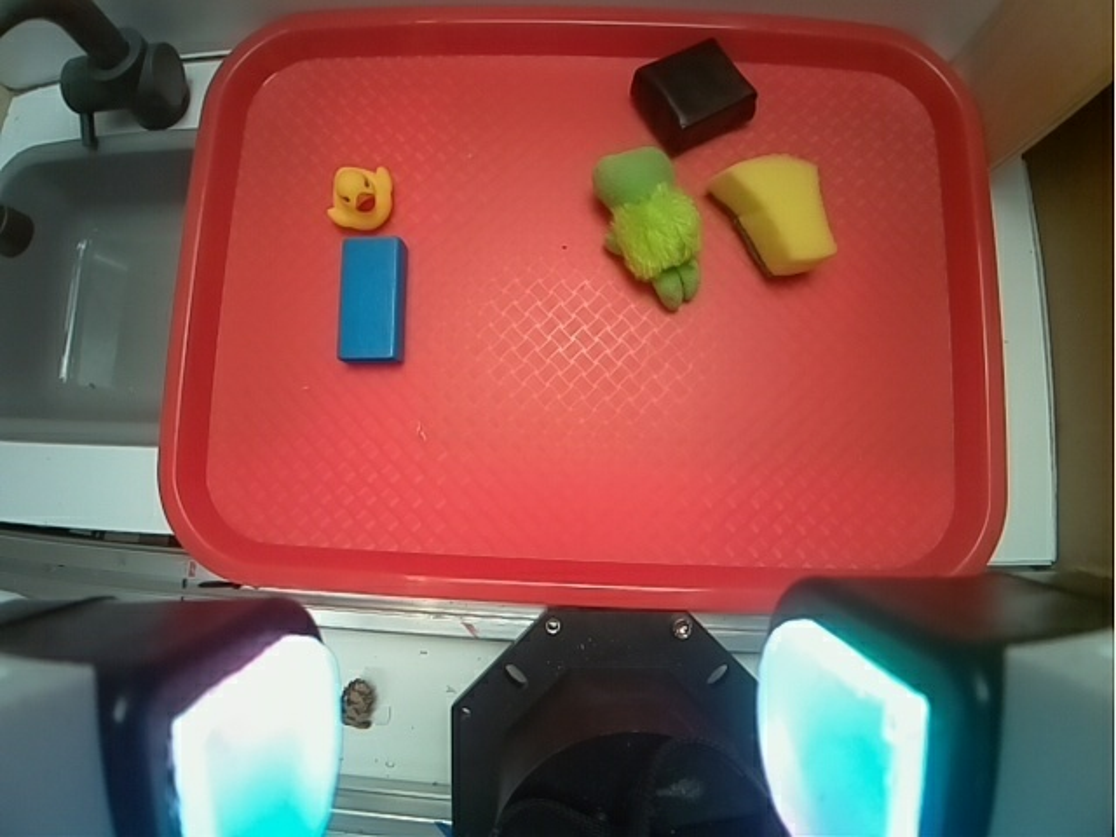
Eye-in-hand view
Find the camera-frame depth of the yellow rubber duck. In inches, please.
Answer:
11.0
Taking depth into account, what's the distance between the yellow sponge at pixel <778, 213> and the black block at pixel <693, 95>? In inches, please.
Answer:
3.0
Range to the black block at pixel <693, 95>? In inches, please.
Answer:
11.0
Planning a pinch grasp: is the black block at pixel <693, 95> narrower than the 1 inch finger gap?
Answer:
No.
